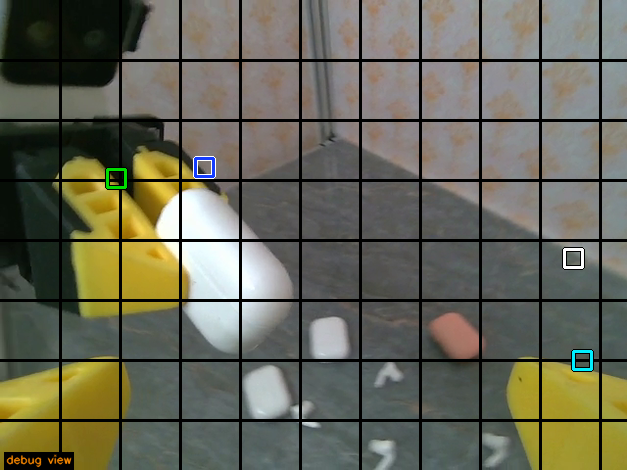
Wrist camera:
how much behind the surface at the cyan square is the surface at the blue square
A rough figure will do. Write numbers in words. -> Three hundred ninety-one millimetres
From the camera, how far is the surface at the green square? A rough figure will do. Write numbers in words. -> One hundred seventy-one millimetres
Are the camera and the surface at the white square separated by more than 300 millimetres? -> Yes
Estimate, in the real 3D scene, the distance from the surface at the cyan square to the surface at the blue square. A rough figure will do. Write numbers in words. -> Seven hundred twenty-four millimetres
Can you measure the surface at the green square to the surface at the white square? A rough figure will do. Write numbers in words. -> Five hundred ninety-two millimetres
